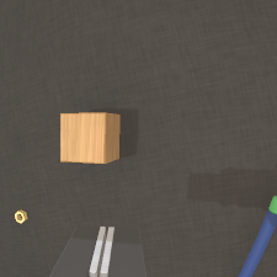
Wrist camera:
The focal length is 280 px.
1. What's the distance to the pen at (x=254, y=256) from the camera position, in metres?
Measured from the camera, the pen at (x=254, y=256) is 0.169 m away.
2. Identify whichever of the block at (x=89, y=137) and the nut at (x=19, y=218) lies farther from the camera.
Between the block at (x=89, y=137) and the nut at (x=19, y=218), the more distant from the lens is the nut.
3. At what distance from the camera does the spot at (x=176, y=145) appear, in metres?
Measured from the camera, the spot at (x=176, y=145) is 0.188 m away.
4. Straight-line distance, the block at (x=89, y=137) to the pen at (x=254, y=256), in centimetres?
The estimated distance from the pen at (x=254, y=256) to the block at (x=89, y=137) is 13.6 cm.
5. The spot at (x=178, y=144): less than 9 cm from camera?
No
